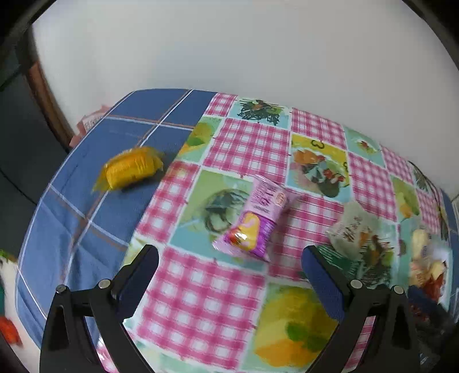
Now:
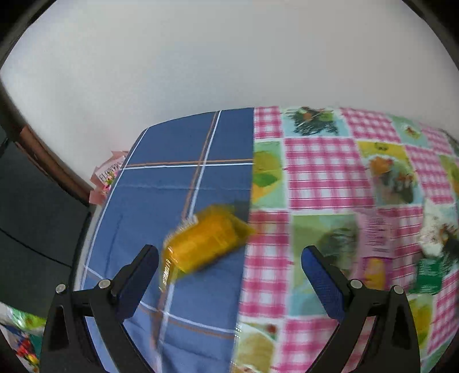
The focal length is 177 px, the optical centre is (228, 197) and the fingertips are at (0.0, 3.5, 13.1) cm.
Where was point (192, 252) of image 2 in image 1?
[119, 171]
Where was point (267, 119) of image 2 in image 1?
[221, 102]
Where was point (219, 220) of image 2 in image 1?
[143, 153]
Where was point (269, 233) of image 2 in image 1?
[179, 177]
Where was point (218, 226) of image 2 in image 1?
[141, 157]
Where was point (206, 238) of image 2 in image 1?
[130, 162]
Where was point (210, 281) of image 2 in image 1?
[127, 201]
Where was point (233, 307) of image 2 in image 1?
[134, 224]
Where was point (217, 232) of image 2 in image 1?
[138, 159]
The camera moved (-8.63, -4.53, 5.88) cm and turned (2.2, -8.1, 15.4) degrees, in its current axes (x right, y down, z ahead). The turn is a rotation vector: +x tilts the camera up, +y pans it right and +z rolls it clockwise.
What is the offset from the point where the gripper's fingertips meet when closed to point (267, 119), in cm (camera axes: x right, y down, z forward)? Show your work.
In image 1: (221, 102)
Lens distortion: too large to triangulate
Depth ≈ 28.6 cm
Right of the camera ≈ 6.8 cm
Down from the camera ≈ -13.7 cm
Offset = (right, down, depth) − fingertips = (6.8, -13.7, 28.6) − (0.0, 3.5, 13.1) = (6.8, -17.2, 15.5) cm
Between the fingers? no
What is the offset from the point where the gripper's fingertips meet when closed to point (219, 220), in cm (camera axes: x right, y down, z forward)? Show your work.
In image 1: (143, 153)
Lens distortion: too large to triangulate
Depth ≈ 17.3 cm
Right of the camera = (x − centre x) × depth ÷ focal length = (219 − 228) × 17.3 ÷ 177 = -0.9 cm
Down from the camera = (y − centre y) × depth ÷ focal length = (220 − 197) × 17.3 ÷ 177 = 2.2 cm
Offset = (right, down, depth) − fingertips = (-0.9, 2.2, 17.3) − (0.0, 3.5, 13.1) = (-0.9, -1.3, 4.2) cm
Between the fingers? no
